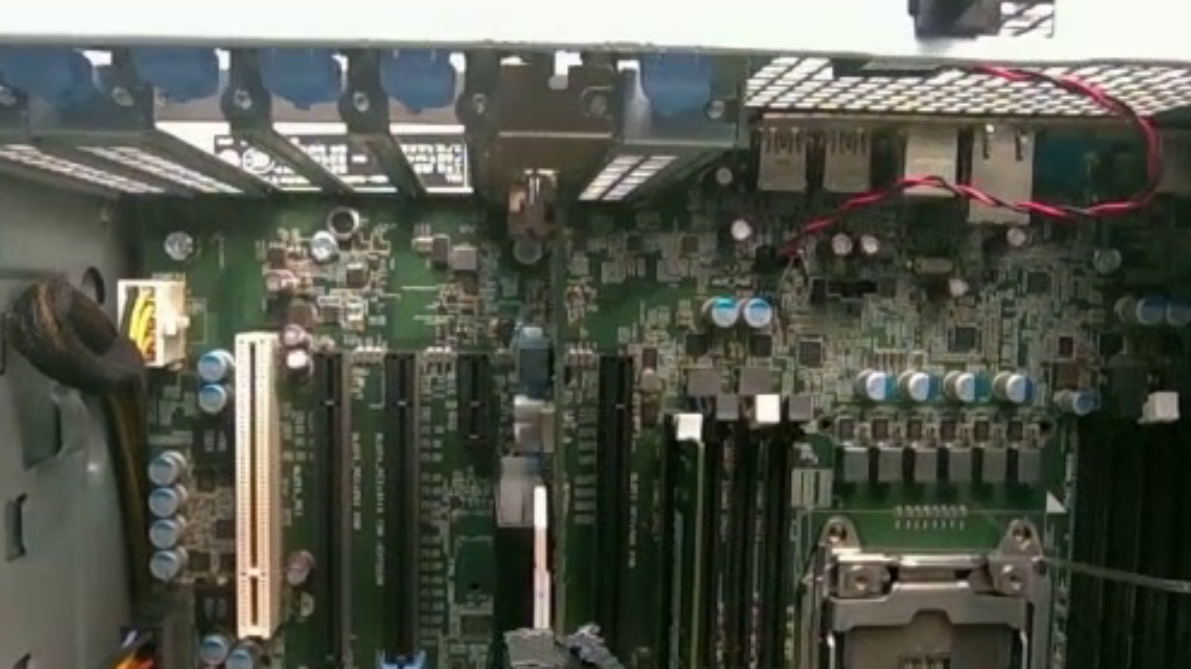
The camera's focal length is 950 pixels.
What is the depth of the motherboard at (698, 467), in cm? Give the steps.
Physical span: about 29.4 cm
Edge pixels: (155, 454), (1156, 479)
Span in pixels = sqrt((1156 - 155)^2 + (479 - 454)^2) = 1001 px
Distance from the camera = focal length * physical span / span in pixels = 950 * 29.4 / 1001 = 27.9 cm
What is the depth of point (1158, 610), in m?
0.283
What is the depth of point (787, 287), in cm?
27.5
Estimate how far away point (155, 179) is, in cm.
22.7
